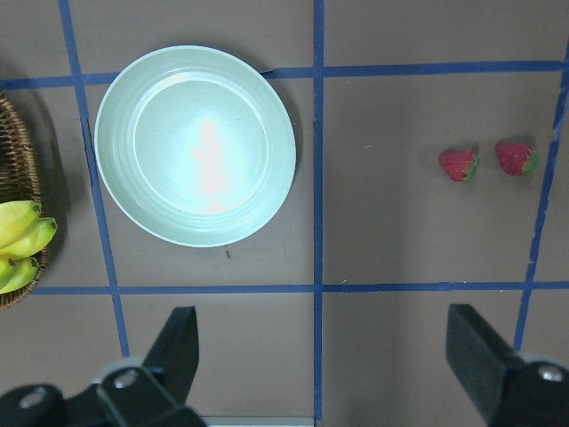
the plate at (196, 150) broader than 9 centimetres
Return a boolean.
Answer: true
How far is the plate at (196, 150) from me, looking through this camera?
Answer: roughly 423 millimetres
